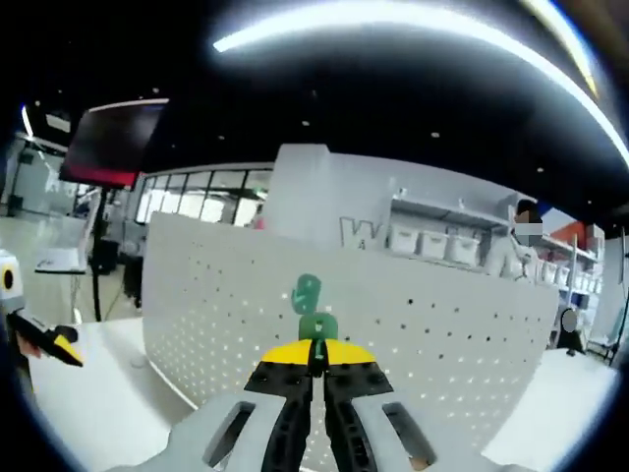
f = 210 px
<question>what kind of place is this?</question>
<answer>An indoor lab or workshop-style room</answer>
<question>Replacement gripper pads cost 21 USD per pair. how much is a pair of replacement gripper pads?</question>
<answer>A pair costs 21 USD.</answer>
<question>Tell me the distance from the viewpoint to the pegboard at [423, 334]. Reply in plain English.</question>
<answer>17.3cm, roughly.</answer>
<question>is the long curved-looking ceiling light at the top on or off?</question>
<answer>It's on and glowing bright white.</answer>
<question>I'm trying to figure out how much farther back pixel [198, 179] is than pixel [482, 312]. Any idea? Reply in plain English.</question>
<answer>413.0cm behind.</answer>
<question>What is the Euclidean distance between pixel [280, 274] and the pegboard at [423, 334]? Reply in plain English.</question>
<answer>About 16.5cm, straight-line.</answer>
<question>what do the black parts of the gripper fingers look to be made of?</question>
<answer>They look like black plastic or rubber.</answer>
